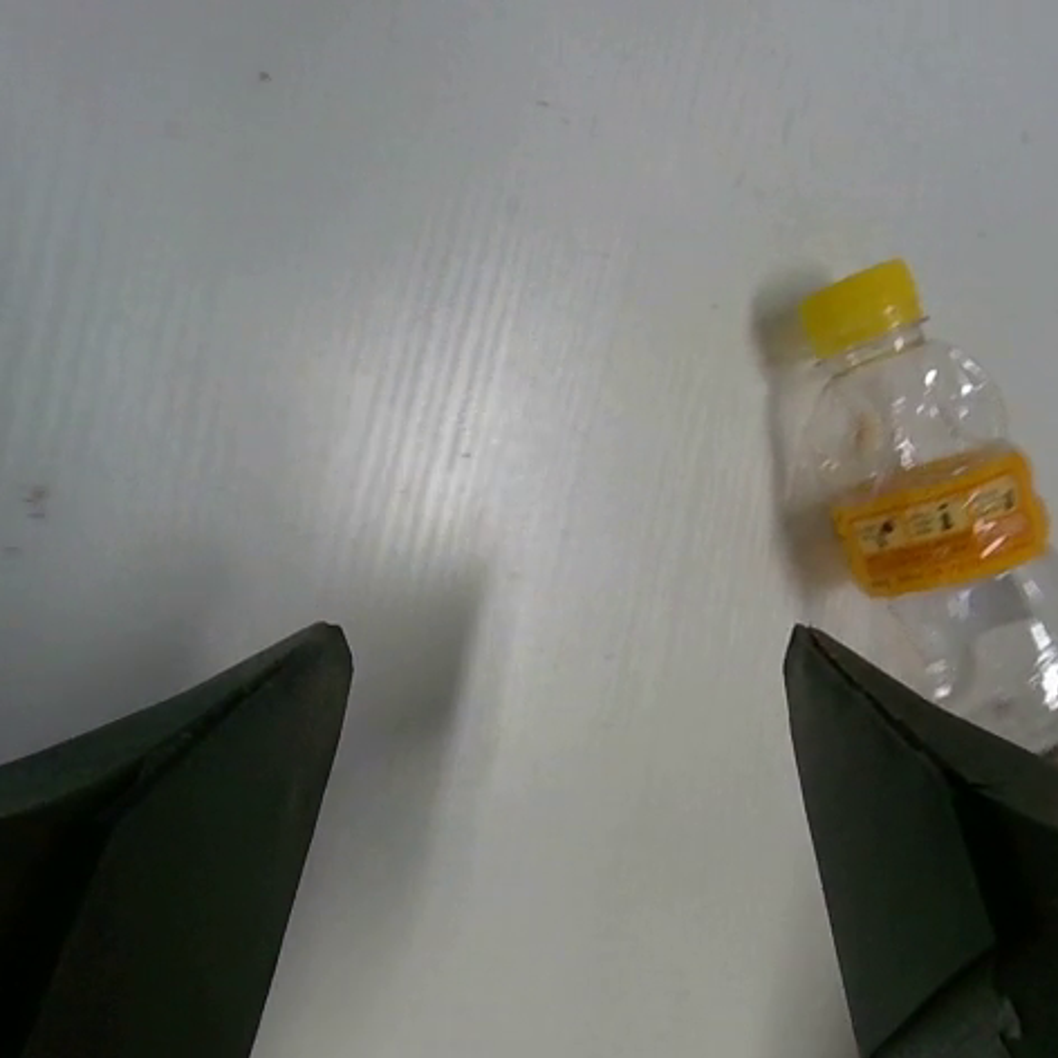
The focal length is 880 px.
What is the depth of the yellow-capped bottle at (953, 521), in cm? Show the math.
Physical size ≈ 5.2 cm
Edge pixels: (850, 569), (1031, 486)
Size in the image = √((1031 - 850)² + (569 - 486)²) = 199 px
Depth = focal length · physical size / size in the image = 880 · 5.2 / 199 = 23.0 cm
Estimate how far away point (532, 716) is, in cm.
23.6
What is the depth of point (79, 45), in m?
0.187
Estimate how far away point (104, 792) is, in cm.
8.0
